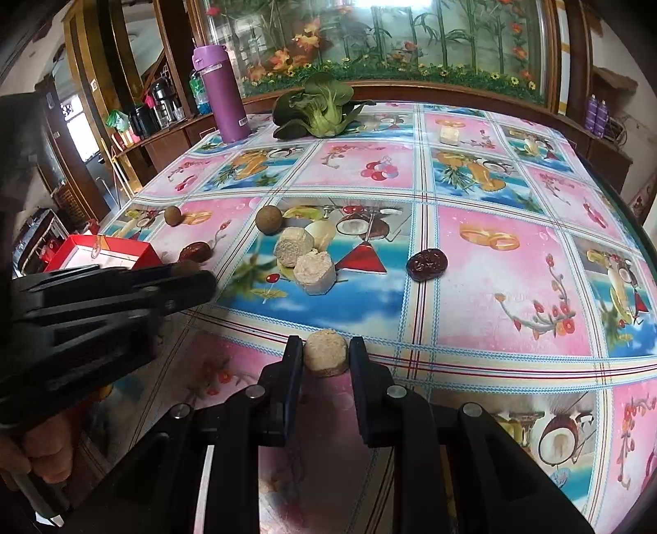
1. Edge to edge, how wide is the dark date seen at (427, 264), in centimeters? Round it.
2 centimeters.
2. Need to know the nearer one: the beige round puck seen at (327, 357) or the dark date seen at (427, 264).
The beige round puck.
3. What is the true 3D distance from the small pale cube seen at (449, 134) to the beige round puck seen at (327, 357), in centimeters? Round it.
33 centimeters.
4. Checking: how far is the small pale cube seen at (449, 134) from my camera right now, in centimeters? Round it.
27 centimeters.
